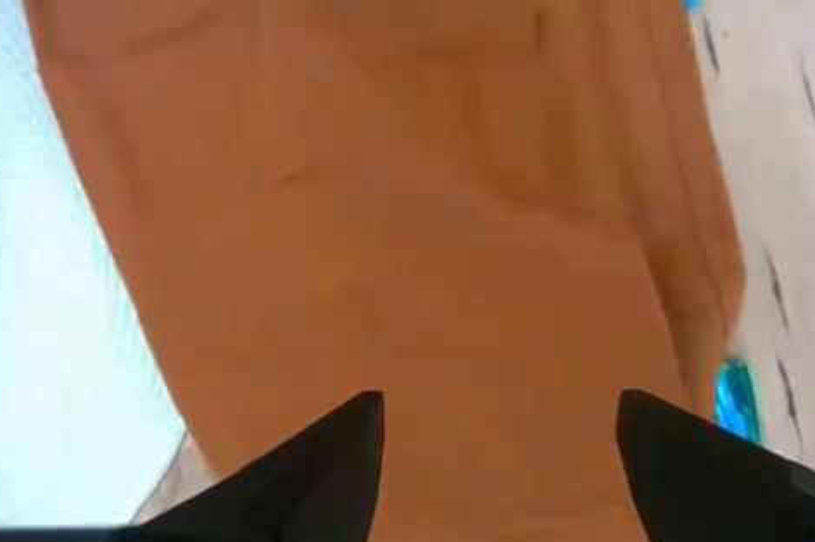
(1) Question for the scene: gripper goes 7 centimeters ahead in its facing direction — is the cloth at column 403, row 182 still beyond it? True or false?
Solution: True
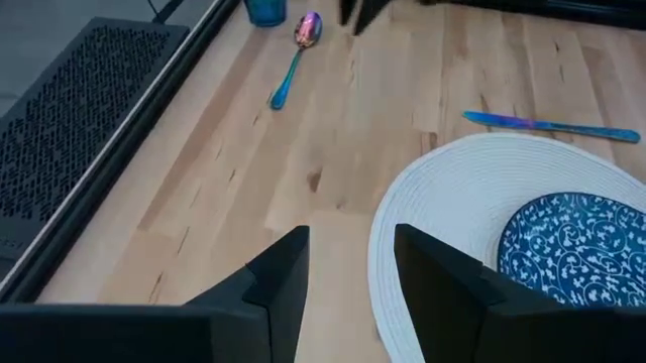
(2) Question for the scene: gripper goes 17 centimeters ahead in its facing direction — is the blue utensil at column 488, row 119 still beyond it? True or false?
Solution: True
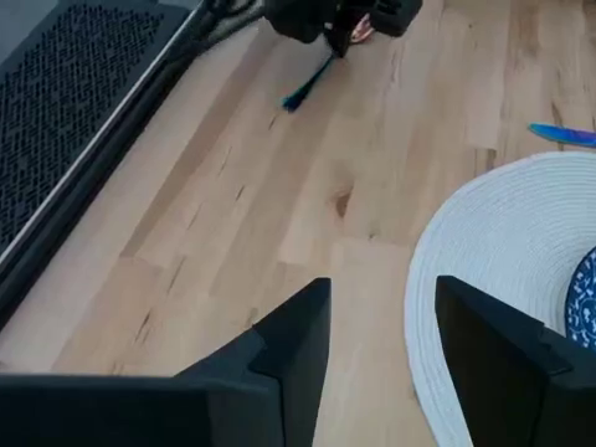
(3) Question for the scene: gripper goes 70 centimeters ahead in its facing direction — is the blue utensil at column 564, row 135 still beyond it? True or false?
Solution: False
